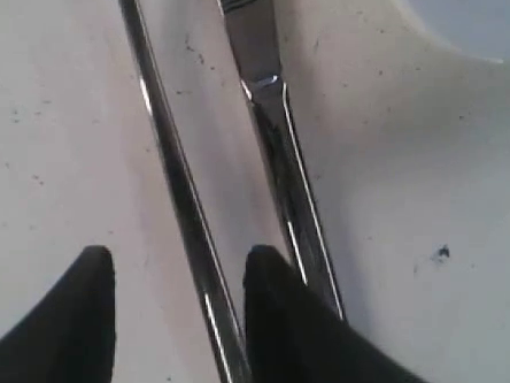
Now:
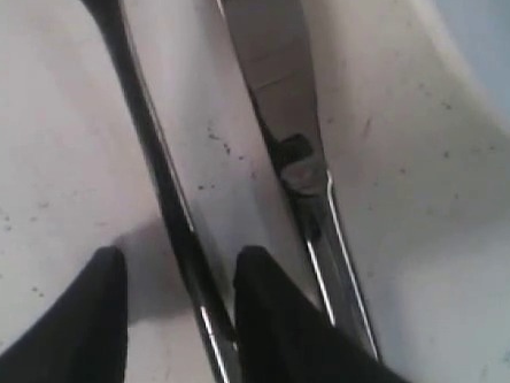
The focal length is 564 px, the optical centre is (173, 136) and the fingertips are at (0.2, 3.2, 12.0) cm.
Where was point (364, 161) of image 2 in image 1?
[314, 76]
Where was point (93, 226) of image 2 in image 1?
[88, 121]
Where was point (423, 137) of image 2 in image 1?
[362, 56]
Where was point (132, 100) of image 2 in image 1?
[129, 18]
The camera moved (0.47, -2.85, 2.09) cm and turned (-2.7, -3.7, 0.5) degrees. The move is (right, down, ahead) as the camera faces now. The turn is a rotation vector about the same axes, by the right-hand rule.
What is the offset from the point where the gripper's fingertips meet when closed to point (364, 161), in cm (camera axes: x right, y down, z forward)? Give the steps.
Same point in image 1: (314, 76)
Lens distortion: small
Without the rotation = (314, 76) rotated by (2.7, 3.7, -0.5) degrees = (354, 46)
Shift in y = 46 − 161 = -115 px
Pixels from centre = 46 − 136 = -90 px
Depth = (focal length × move down − pixels from centre × move ahead) ÷ shift = (564 × (-2.85) − (-90) × 2.09) ÷ (-115) = (-1607.4 − (-188.1)) ÷ (-115) = -1419.3 ÷ (-115) = 12.3 cm
Right of the camera = (x − centre x) × depth ÷ focal length = (364 − 173) × 12.3 ÷ 564 = 4.2 cm
Down from the camera = (y − centre y) × depth ÷ focal length = (161 − 136) × 12.3 ÷ 564 = 0.5 cm
From the fingertips = (right, down, depth) − fingertips = (4.2, 0.5, 12.3) − (0.2, 3.2, 12.0) = (4.0, -2.7, 0.3) cm
If I closed now, would that point be between the fingertips? no
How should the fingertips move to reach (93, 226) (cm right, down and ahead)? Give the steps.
Same point in image 1: (88, 121)
Lens distortion: small
Without the rotation = (88, 121) rotated by (2.7, 3.7, -0.5) degrees = (125, 95)
Shift in y = 95 − 226 = -131 px
Pixels from centre = 95 − 136 = -41 px
Depth = (focal length × move down − pixels from centre × move ahead) ÷ shift = (564 × (-2.85) − (-41) × 2.09) ÷ (-131) = (-1607.4 − (-85.69)) ÷ (-131) = -1521.71 ÷ (-131) = 11.6 cm
Right of the camera = (x − centre x) × depth ÷ focal length = (93 − 173) × 11.6 ÷ 564 = -1.6 cm
Down from the camera = (y − centre y) × depth ÷ focal length = (226 − 136) × 11.6 ÷ 564 = 1.9 cm
From the fingertips = (right, down, depth) − fingertips = (-1.6, 1.9, 11.6) − (0.2, 3.2, 12.0) = (-1.8, -1.3, -0.4) cm
If I closed now, would that point be between the fingertips? maybe
